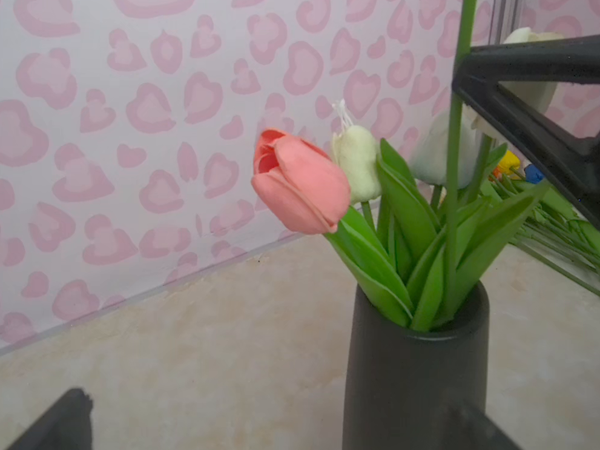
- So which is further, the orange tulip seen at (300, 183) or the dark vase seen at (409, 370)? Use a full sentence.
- For the orange tulip seen at (300, 183) versus the dark vase seen at (409, 370), the deeper object is the dark vase.
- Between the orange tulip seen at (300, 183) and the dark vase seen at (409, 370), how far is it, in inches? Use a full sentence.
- Measured point to point, the dark vase seen at (409, 370) and the orange tulip seen at (300, 183) are 5.0 inches apart.
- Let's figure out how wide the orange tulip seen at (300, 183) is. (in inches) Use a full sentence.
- The span of the orange tulip seen at (300, 183) from edge to edge is 1.1 inches.
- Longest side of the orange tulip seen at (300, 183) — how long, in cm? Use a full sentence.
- The object referred to as the orange tulip seen at (300, 183) is roughly 4.3 centimetres long.
